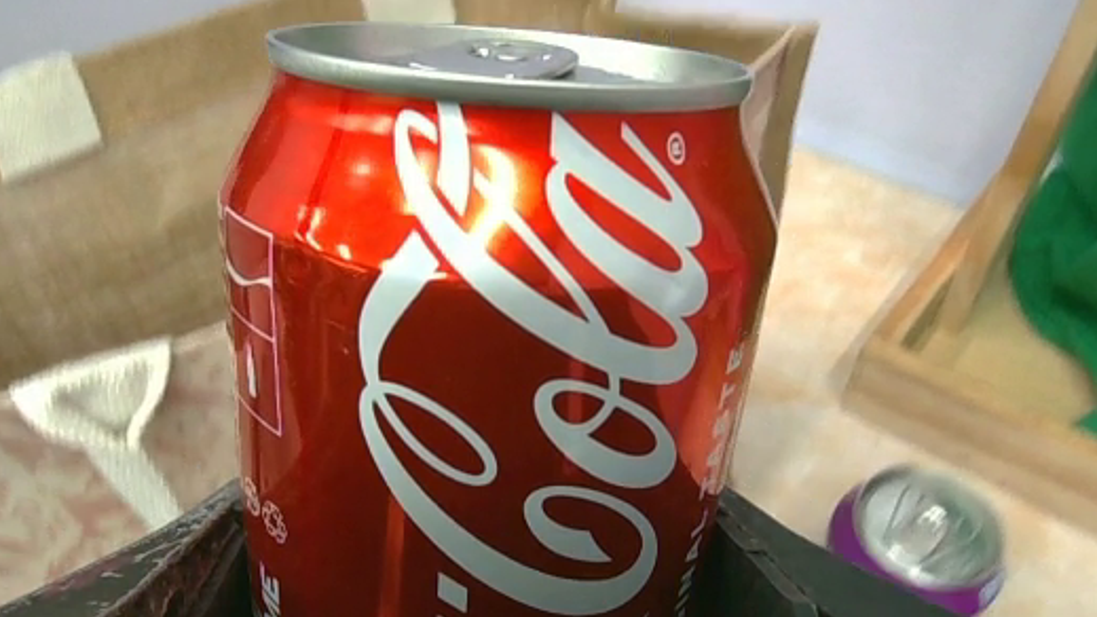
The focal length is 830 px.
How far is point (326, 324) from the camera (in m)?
0.08
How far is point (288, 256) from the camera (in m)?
0.08
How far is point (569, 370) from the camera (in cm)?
7.7
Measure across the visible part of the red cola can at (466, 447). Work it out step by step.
Actual size ≈ 5.7 cm
Opposite edges: (242, 447), (732, 447)
Apparent size = 732 - 242 = 490 px
